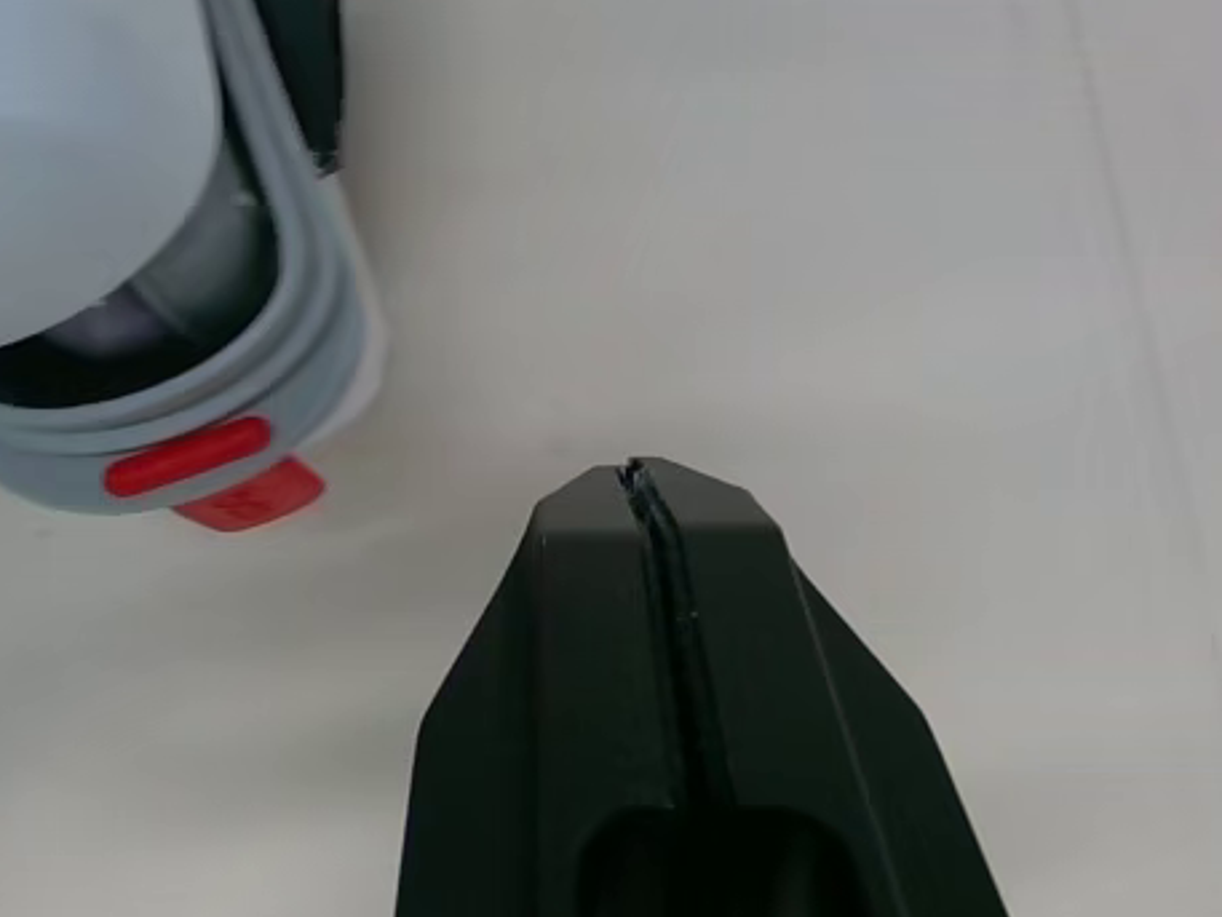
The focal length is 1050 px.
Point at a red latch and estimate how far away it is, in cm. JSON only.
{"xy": [188, 458], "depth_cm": 11.6}
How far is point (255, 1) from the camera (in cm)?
12.4
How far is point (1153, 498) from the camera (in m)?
0.207
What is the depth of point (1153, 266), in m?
0.217
